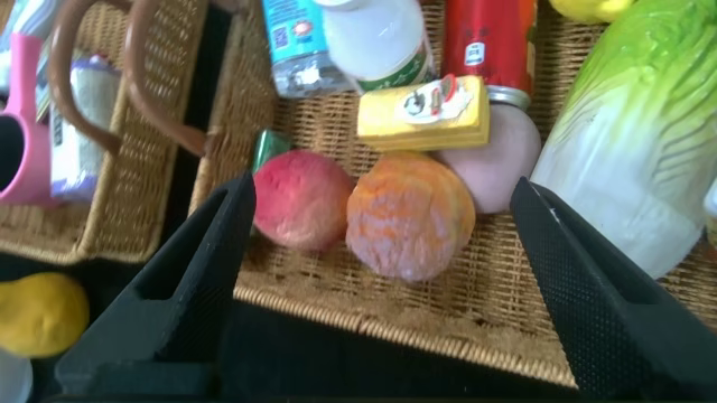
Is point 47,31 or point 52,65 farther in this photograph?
point 47,31

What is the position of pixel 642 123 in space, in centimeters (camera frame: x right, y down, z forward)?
(12.8, -3.6, 16.0)

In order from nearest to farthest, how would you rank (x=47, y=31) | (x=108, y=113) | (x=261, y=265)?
(x=261, y=265), (x=108, y=113), (x=47, y=31)

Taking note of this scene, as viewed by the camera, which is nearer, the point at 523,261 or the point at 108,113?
the point at 523,261

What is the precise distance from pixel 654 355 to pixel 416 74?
0.540ft

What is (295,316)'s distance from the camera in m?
0.287

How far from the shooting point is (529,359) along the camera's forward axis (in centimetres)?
17.4

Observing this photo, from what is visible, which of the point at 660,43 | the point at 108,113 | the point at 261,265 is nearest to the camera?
the point at 660,43

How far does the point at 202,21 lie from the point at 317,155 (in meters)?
0.229

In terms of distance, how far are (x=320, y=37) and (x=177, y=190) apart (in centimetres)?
20.6

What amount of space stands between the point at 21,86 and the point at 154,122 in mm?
224

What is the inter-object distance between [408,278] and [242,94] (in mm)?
181

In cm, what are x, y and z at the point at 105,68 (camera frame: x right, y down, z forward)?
(-22.2, -12.1, 32.0)

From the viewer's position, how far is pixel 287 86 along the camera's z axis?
0.842ft

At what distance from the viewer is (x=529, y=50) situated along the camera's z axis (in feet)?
0.689

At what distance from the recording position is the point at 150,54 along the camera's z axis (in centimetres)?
30.7

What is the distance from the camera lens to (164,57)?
1.057 feet

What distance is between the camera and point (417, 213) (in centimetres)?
18.6

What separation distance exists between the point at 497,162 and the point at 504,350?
98 millimetres

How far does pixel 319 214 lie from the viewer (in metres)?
0.223

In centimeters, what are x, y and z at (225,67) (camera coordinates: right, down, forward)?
(-9.1, -9.6, 25.3)

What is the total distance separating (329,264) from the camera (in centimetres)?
27.6

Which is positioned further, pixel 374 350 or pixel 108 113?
pixel 108 113
